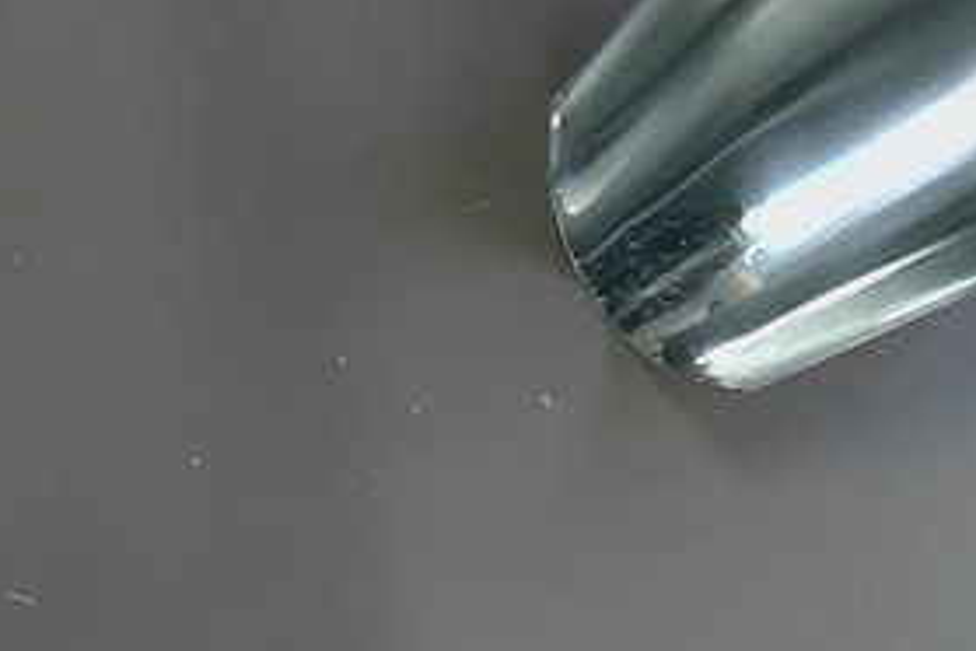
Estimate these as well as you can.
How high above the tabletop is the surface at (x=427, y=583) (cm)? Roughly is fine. It's 0 centimetres up.
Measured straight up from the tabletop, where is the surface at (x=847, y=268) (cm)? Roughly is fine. Its height is 2 centimetres.
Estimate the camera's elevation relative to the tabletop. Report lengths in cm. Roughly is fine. It's 34 centimetres up.
